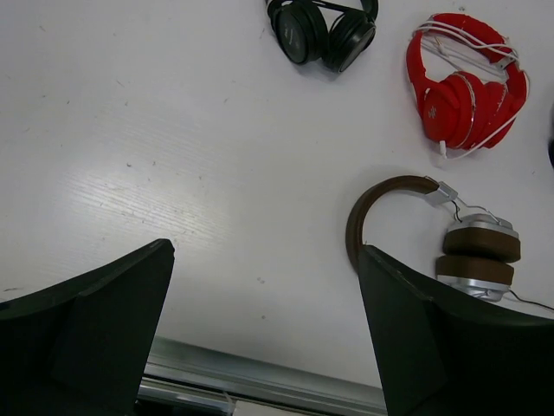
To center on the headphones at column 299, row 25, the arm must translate right.
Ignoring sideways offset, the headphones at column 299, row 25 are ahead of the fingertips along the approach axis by 30.4 centimeters.
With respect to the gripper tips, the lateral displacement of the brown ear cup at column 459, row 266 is 21.5 centimeters to the right.
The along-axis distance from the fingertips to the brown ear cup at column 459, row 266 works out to 11.8 centimeters.
